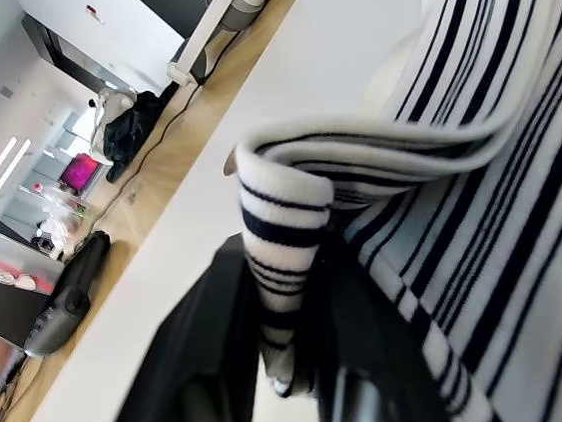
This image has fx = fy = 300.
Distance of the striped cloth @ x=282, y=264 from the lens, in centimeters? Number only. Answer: 6.1
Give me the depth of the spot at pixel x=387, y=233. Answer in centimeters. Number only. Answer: 8.6
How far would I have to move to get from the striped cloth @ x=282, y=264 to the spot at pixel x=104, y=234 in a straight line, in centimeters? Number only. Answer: 55.3
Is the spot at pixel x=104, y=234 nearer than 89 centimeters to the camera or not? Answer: Yes.
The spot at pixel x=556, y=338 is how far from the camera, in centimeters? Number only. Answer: 6.8
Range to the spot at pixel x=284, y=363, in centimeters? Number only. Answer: 7.2
